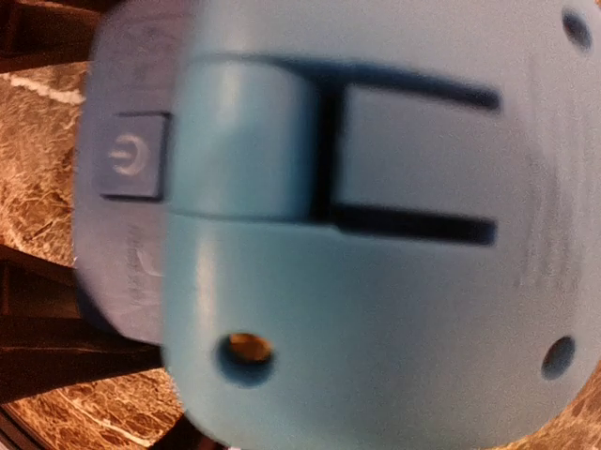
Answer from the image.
I want to know how far the spot at 26,180 is from the camera. Tell me briefly. About 13.0 cm from the camera.
Is the camera closer to the spot at 42,240 than to the spot at 114,113? Write 1 for yes and 0 for no. 0
Report the point-to-point distance between the spot at 42,240 and the spot at 258,337. Answer in a sentence. They're about 16.4 cm apart.
Could you check if the spot at 369,272 is closer to the camera than 1 cm? Write 1 for yes and 0 for no. 0
Depth reading at the spot at 527,241? Answer in a sentence. The camera is 2.4 cm from the spot at 527,241.
I'm wondering how far the spot at 114,113 is from the spot at 26,180. Answer in a sentence. My estimate is 14.4 cm.
